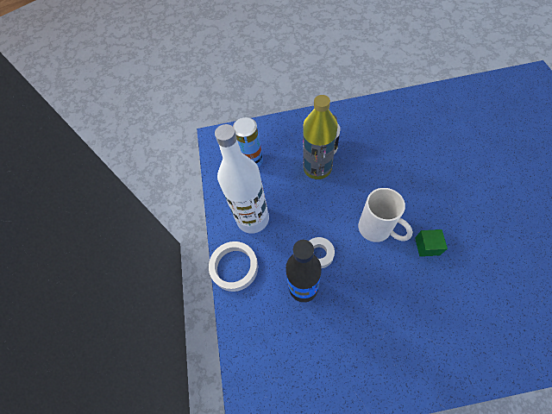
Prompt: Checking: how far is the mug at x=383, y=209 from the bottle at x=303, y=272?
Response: It's about 11.4 inches.

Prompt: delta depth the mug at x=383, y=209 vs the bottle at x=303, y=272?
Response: I'd say 7.7 inches.

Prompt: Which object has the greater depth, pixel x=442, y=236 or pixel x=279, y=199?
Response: Looks like pixel x=279, y=199.

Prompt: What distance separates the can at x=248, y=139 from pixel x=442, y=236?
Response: Roughly 17.6 inches in a straight line.

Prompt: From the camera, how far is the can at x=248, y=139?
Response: Around 28.0 inches.

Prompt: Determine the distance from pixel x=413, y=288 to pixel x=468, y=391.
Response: ~7.4 inches

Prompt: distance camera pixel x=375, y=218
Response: It's 24.4 inches away.

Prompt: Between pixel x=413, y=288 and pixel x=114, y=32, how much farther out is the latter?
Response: I'd say 65.9 inches.

